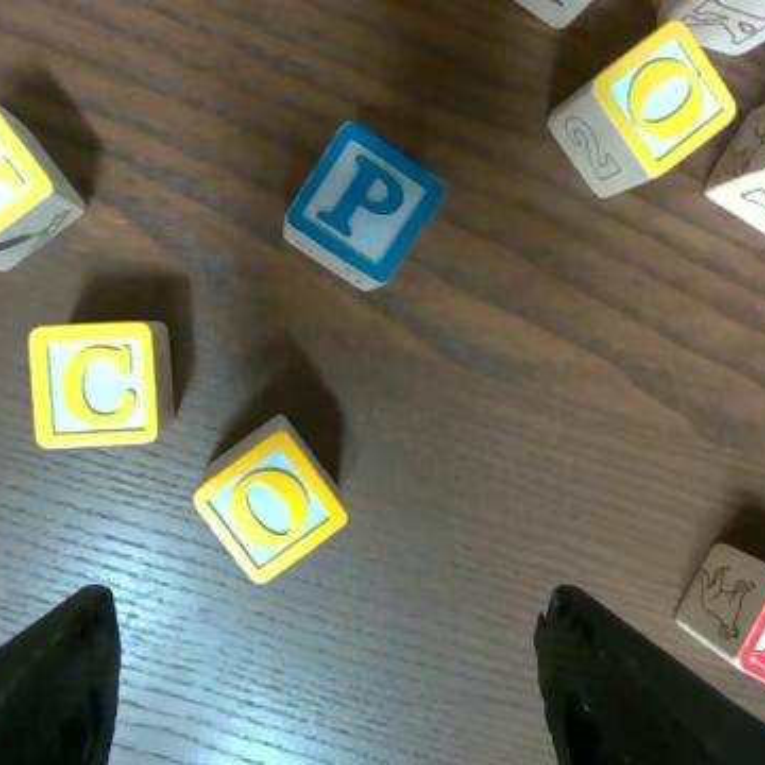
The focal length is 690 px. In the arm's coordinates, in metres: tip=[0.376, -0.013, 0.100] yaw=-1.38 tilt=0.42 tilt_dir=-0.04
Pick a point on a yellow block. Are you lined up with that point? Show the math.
Yellow block: pixel (661, 92)
Going straight down, the gripper lands at: (288, 501)
Gap right in the picture ≈ 0.094 m
Gap up in the picture ≈ 0.104 m
Picture right, in the arm's axes = (cos(yaw), sin(yaw)) = (cos(-1.38), sin(-1.38)) = (0.190, -0.982)
Picture up, in the arm's axes = (-sin(yaw), cos(yaw)) = (0.982, 0.190)
Move = gap right × picture right + gap up × picture up = 0.094 × (0.190, -0.982) + 0.104 × (0.982, 0.190) = (0.120, -0.073) m
Goal = tip + move = (0.376, -0.013) + (0.120, -0.073) = (0.496, -0.086) m
Length of the move = √(0.120² + (-0.073)²) = 0.140 m
Lined up (within 0.02 m)? 0.140 ≥ 0.02, so no
